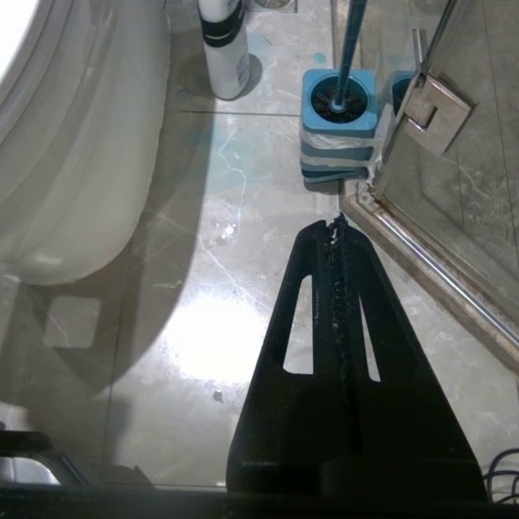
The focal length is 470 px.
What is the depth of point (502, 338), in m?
0.643
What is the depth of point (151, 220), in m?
0.732
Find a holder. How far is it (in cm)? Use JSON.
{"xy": [339, 114], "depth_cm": 62.6}
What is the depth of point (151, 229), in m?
0.728
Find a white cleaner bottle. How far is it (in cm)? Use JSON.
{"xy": [224, 47], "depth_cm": 70.1}
